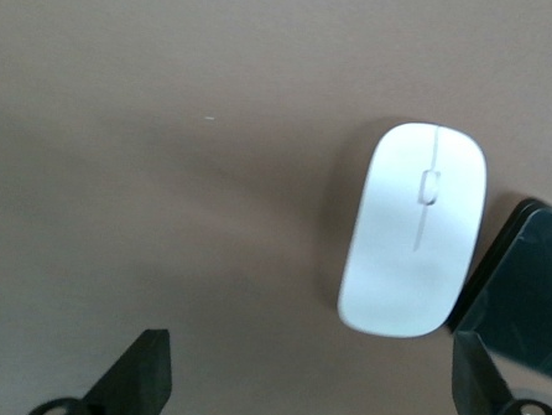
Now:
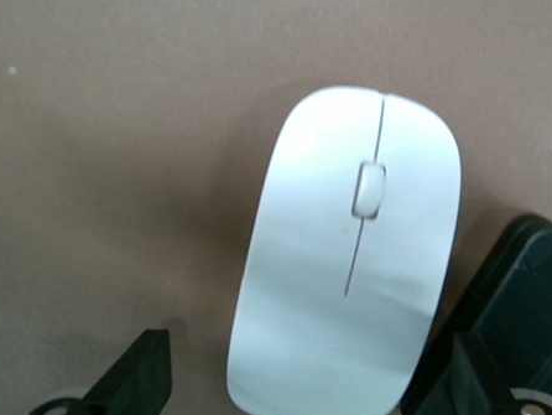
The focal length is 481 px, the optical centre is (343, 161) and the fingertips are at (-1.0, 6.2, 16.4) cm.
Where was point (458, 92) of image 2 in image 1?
[484, 120]
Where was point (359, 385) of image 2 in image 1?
[420, 309]
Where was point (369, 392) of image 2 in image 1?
[426, 313]
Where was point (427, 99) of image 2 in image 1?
[463, 125]
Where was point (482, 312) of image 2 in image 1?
[496, 267]
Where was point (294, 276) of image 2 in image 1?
[383, 239]
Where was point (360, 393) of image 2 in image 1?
[421, 314]
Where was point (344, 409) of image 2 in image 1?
[410, 324]
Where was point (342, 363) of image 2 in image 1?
[411, 293]
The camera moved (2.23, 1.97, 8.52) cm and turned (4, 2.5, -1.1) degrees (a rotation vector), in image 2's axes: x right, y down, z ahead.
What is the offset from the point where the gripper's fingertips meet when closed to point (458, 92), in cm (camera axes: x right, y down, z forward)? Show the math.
In image 1: (484, 120)
Lens distortion: small
Without the rotation = (484, 120) rotated by (-4, -2.5, 1.1) degrees = (461, 156)
Shift in y = 156 − 92 = 64 px
Pixels from centre = 156 − 161 = -5 px
Depth = (focal length × move down − pixels from centre × move ahead) / shift = (481 × 1.97 − (-5) × 8.52) / 64 = (947.57 − (-42.6)) / 64 = 990.17 / 64 = 15.5 cm
Right of the camera = (x − centre x) × depth / focal length = (458 − 343) × 15.5 / 481 = 3.7 cm
Down from the camera = (y − centre y) × depth / focal length = (92 − 161) × 15.5 / 481 = -2.2 cm
From the fingertips = (right, down, depth) − fingertips = (3.7, -2.2, 15.5) − (-1.0, 6.2, 16.4) = (4.7, -8.4, -0.9) cm
Would the fingertips close on that exact spot? no
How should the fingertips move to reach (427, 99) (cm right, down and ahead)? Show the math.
In image 1: (463, 125)
Lens distortion: small
Without the rotation = (463, 125) rotated by (-4, -2.5, 1.1) degrees = (441, 161)
Shift in y = 161 − 99 = 62 px
Pixels from centre = 161 − 161 = 0 px
Depth = (focal length × move down − pixels from centre × move ahead) / shift = (481 × 1.97 − 0 × 8.52) / 62 = (947.57 − 0) / 62 = 947.57 / 62 = 15.3 cm
Right of the camera = (x − centre x) × depth / focal length = (427 − 343) × 15.3 / 481 = 2.7 cm
Down from the camera = (y − centre y) × depth / focal length = (99 − 161) × 15.3 / 481 = -2.0 cm
From the fingertips = (right, down, depth) − fingertips = (2.7, -2.0, 15.3) − (-1.0, 6.2, 16.4) = (3.7, -8.2, -1.1) cm
Would the fingertips close on that exact spot? no
